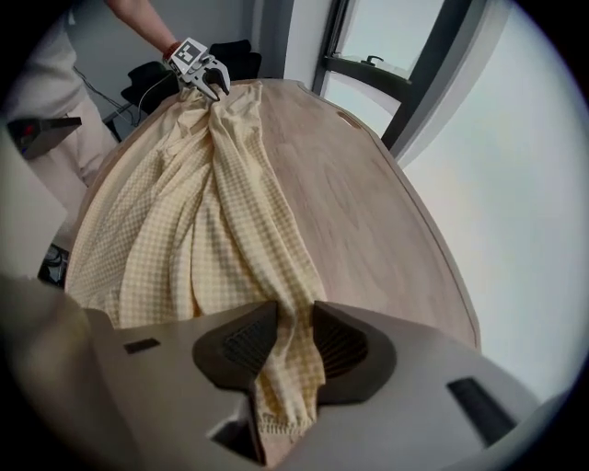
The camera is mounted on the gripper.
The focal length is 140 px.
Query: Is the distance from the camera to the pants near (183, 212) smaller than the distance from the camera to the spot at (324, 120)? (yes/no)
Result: yes
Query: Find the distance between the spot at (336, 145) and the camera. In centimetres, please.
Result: I'd estimate 23.5 cm.
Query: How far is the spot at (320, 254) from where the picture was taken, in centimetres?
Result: 13.8 cm, roughly.
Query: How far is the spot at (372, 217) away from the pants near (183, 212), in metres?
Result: Estimated: 0.233 m.
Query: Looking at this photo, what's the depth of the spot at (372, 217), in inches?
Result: It's 6.6 in away.
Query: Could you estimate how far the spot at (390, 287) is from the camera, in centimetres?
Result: It's 12.9 cm away.
